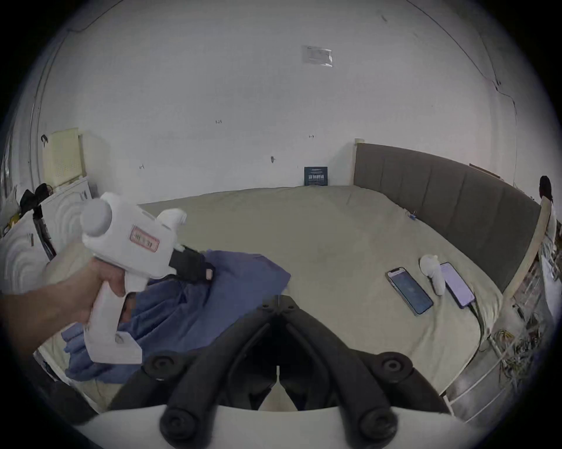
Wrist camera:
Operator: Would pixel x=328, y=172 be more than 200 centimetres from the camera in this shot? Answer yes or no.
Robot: No.
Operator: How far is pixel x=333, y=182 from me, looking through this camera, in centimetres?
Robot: 118.6 centimetres.
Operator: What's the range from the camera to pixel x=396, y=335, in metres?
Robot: 0.220 metres.
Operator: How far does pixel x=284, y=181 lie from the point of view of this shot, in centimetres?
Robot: 113.3 centimetres.
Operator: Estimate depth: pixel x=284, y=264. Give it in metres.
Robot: 0.416 metres.
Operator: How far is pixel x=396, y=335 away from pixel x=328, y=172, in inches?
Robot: 43.7 inches.
